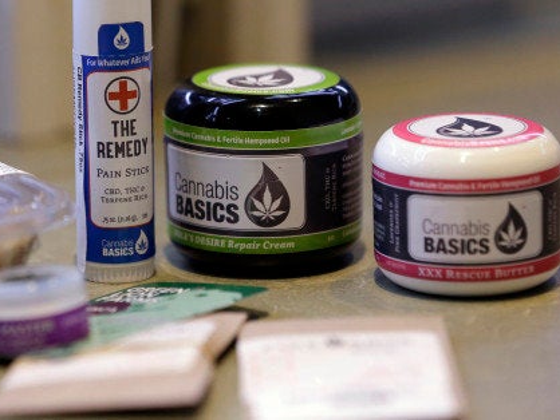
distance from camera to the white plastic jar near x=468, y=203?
26.7 inches
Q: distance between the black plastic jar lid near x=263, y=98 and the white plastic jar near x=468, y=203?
3.2 inches
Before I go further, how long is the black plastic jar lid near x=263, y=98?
2.5 inches
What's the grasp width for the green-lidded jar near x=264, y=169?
2.8 inches
